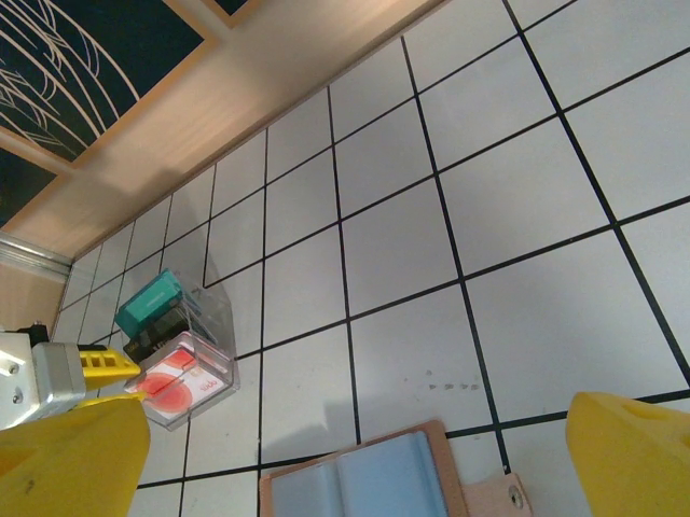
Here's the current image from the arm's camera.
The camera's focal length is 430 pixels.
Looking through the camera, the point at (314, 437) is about thirty-three centimetres away.
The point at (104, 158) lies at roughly sixty-three centimetres from the camera.
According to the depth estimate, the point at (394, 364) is thirty-one centimetres from the camera.
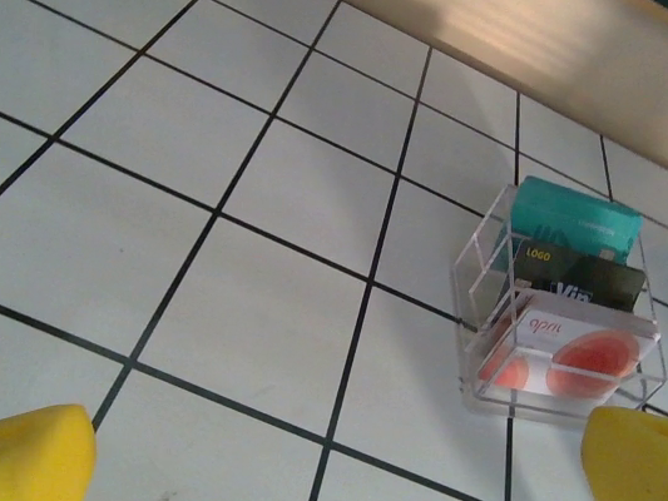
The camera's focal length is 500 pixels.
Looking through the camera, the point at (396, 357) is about twenty-eight centimetres away.
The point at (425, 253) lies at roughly thirty-three centimetres from the camera.
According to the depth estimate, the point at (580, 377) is twenty-eight centimetres from the camera.
